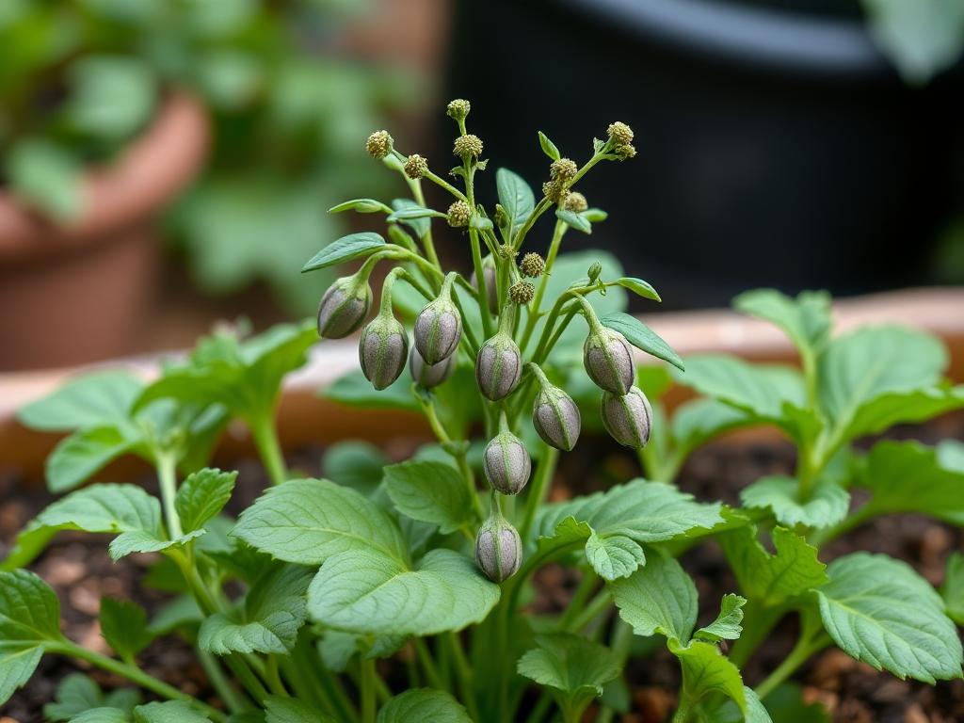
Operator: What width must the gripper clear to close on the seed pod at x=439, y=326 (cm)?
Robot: 1.0
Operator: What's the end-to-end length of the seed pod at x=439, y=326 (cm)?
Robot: 2.0
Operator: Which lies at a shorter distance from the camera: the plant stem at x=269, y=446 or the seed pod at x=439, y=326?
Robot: seed pod
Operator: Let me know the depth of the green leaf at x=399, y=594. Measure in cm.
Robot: 39.6
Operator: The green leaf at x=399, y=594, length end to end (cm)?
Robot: 4.0
